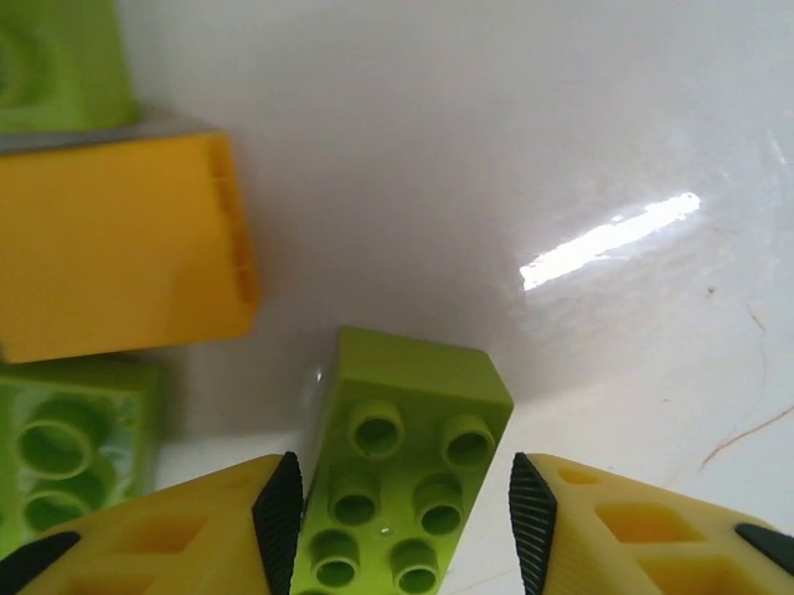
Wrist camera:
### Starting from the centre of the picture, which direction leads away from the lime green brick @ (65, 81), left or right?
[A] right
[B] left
A

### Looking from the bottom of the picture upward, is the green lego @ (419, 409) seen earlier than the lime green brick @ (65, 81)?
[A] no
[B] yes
B

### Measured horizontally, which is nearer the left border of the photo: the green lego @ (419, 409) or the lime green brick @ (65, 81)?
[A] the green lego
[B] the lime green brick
B

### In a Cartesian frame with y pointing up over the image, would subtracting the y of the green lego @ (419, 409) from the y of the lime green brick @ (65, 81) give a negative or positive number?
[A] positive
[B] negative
A

